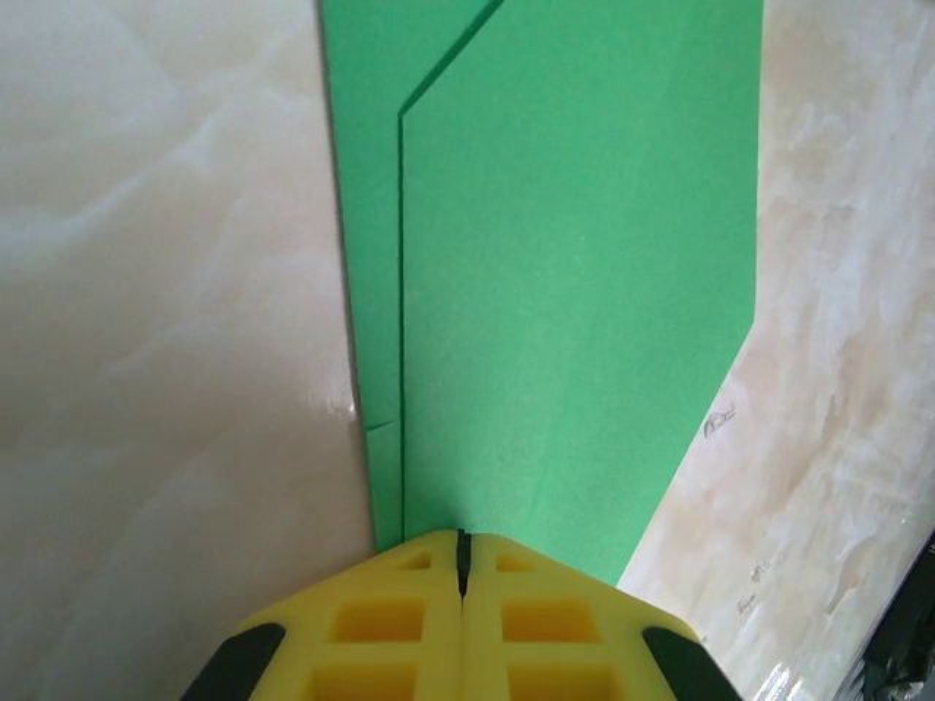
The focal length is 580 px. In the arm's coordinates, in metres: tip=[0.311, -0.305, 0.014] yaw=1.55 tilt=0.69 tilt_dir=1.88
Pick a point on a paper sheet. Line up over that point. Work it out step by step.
Paper sheet: pixel (570, 263)
Spot straight below the gripper: (454, 558)
Error right in the picture ≈ 0.022 m
Error up in the picture ≈ 0.047 m
Picture right, in the arm's axes = (cos(yaw), sin(yaw)) = (cos(1.55), sin(1.55)) = (0.021, 1.000)
Picture up, in the arm's axes = (-sin(yaw), cos(yaw)) = (-1.000, 0.021)
Move = error right · picture right + error up · picture up = 0.022 · (0.021, 1.000) + 0.047 · (-1.000, 0.021) = (-0.047, 0.023) m
Goal = tip + move = (0.311, -0.305) + (-0.047, 0.023) = (0.264, -0.282) m
Distance to move = √((-0.047)² + 0.023²) = 0.052 m
Already lined up (within 0.02 m)? 0.052 ≥ 0.02, so no
